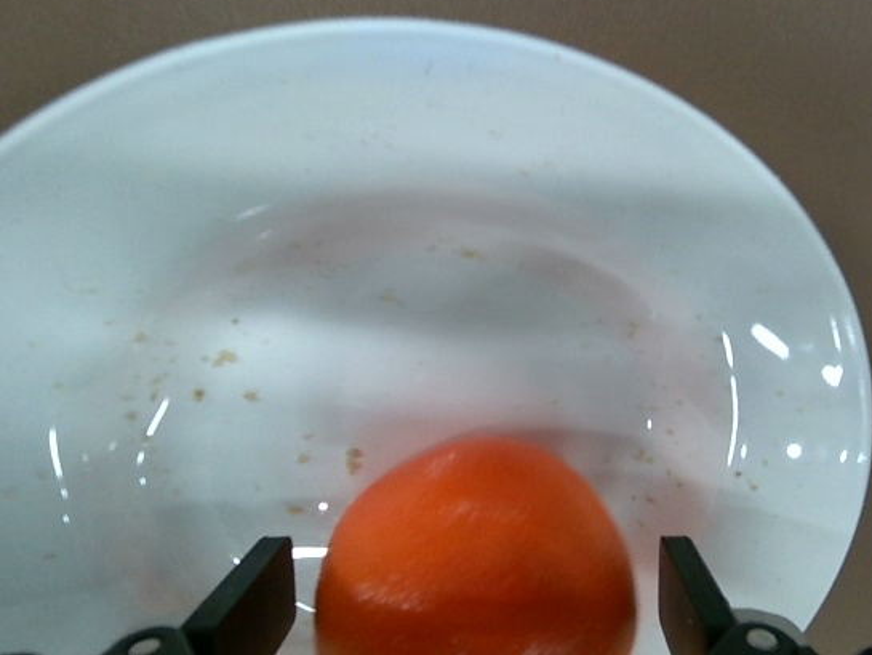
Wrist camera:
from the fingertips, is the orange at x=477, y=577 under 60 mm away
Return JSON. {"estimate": true}
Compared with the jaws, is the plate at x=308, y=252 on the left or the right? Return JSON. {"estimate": "left"}
